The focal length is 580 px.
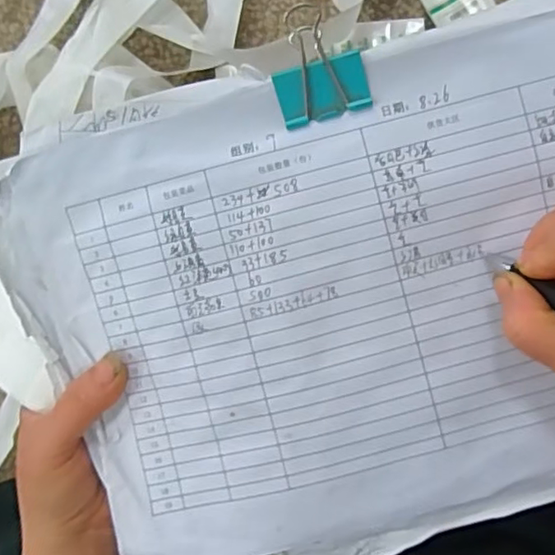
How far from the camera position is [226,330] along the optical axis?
27.9cm

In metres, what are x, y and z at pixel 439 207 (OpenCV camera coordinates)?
(0.075, -0.032, 0.259)

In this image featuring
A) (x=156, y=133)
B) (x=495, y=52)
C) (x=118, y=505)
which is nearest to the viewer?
(x=495, y=52)

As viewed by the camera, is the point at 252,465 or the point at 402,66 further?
the point at 252,465

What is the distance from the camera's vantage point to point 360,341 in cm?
27.3

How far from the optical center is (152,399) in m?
0.297

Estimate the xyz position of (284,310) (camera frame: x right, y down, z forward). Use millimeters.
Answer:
(4, 14, 272)

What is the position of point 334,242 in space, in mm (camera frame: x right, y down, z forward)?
(27, -17, 266)

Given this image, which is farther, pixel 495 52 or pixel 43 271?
pixel 43 271

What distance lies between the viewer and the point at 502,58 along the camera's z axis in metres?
0.243

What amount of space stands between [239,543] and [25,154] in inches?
8.17

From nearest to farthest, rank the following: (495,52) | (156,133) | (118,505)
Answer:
1. (495,52)
2. (156,133)
3. (118,505)

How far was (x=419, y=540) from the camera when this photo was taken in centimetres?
28.8

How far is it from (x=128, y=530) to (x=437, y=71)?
0.261 meters

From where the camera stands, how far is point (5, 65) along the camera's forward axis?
2.386 feet

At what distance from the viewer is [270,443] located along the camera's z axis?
28.4 centimetres

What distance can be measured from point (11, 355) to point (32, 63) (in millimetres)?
524

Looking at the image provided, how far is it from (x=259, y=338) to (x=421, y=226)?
0.299ft

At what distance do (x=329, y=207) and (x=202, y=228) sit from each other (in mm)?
60

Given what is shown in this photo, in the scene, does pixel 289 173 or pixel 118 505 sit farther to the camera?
pixel 118 505

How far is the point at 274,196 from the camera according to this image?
266mm

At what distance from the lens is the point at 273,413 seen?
0.282 metres

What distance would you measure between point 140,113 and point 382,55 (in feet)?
0.381
